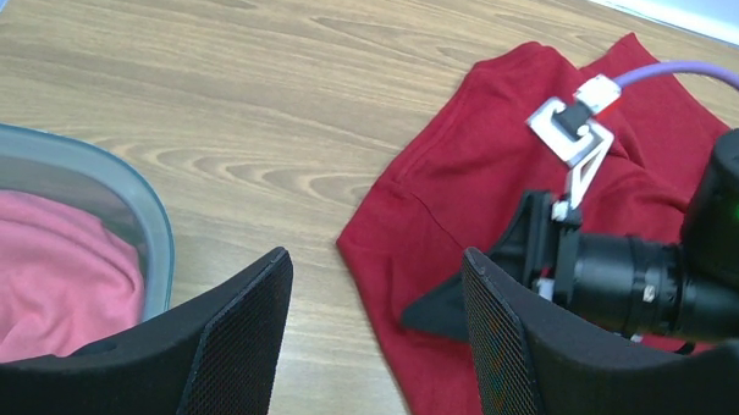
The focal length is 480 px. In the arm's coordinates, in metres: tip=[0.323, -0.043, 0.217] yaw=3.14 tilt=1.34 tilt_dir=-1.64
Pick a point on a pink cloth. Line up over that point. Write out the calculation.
Pink cloth: pixel (71, 282)
Where the gripper would land: (305, 354)
Error right in the picture ≈ -0.134 m
Error up in the picture ≈ 0.027 m
Picture right, in the arm's axes = (cos(yaw), sin(yaw)) = (cos(3.14), sin(3.14)) = (-1.000, 0.002)
Picture up, in the arm's axes = (-sin(yaw), cos(yaw)) = (-0.002, -1.000)
Move = error right × picture right + error up × picture up = -0.134 × (-1.000, 0.002) + 0.027 × (-0.002, -1.000) = (0.134, -0.027) m
Target = tip + move = (0.323, -0.043) + (0.134, -0.027) = (0.457, -0.070) m
Length of the move = √(0.134² + (-0.027)²) = 0.137 m
Lined up before the move (within 0.02 m)? 0.137 ≥ 0.02, so no
